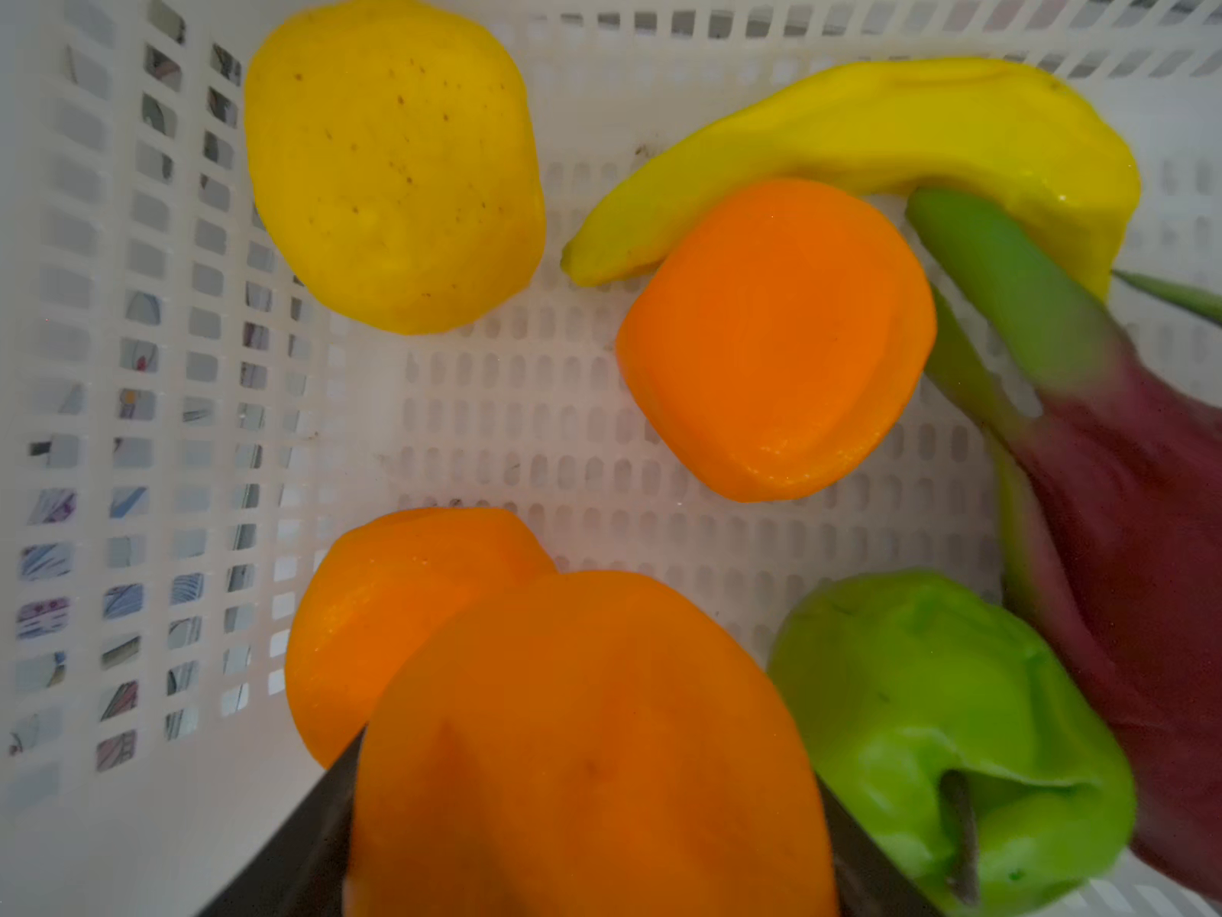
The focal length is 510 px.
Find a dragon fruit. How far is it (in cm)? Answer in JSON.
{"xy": [1179, 597], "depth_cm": 9.8}
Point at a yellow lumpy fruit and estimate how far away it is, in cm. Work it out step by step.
Position in the image: (391, 166)
Endpoints: (253, 188), (534, 143)
Size in pixels = sqrt((534 - 253)^2 + (188 - 143)^2) = 285 px
Real size ≈ 6.4 cm
Depth = focal length * real size / size in pixels = 510 * 6.4 / 285 = 11.5 cm
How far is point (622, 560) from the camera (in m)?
0.17
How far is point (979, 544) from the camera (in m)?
0.16
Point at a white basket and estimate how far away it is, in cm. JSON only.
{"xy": [163, 397], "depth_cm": 12.0}
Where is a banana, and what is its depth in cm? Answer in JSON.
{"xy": [877, 134], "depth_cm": 13.4}
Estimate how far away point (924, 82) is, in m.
0.13
